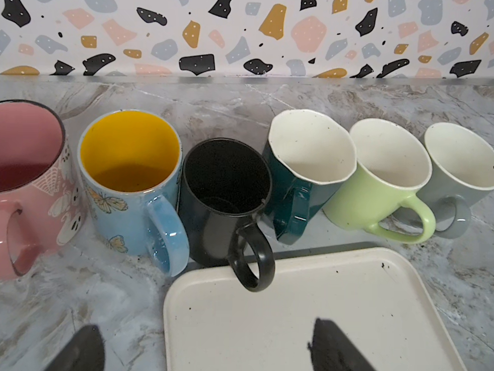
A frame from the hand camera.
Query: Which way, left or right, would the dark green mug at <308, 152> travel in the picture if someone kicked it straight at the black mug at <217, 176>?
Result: left
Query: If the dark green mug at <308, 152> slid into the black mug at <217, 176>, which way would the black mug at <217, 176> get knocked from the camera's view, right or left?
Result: left
